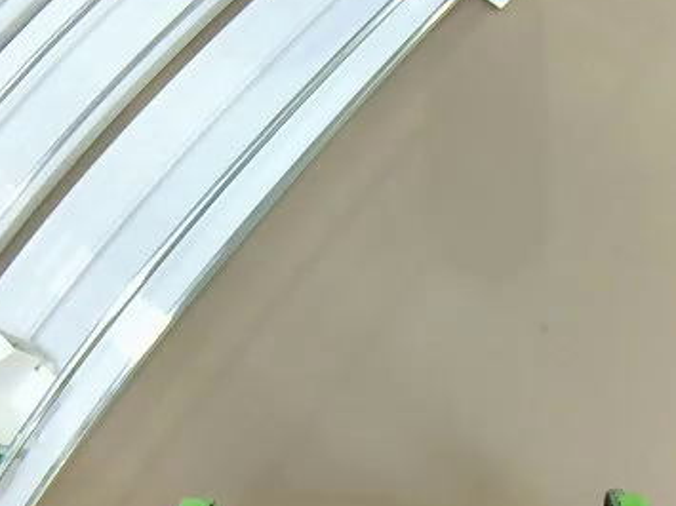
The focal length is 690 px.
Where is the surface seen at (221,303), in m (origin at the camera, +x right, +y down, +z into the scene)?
(-0.044, 0.018, 0.257)

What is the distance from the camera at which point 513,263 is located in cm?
26.7

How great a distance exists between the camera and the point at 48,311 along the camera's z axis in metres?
0.246

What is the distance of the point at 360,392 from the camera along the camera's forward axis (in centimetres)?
25.2

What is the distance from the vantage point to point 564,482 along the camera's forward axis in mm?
246

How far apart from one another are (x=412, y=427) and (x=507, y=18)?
7.24 inches

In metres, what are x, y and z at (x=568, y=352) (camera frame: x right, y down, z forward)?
(0.090, 0.039, 0.258)

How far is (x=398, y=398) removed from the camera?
252 mm

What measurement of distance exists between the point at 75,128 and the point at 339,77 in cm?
10.9

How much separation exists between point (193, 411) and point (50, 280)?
73 millimetres

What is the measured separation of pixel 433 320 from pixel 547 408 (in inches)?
2.20

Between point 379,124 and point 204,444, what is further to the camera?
point 379,124

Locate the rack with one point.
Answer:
[162,69]

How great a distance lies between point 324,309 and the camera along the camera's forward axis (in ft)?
0.848

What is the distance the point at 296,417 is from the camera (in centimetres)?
24.8

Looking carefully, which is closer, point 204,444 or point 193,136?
point 204,444

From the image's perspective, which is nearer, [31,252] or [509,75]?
[31,252]

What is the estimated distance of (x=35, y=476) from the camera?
0.230 meters
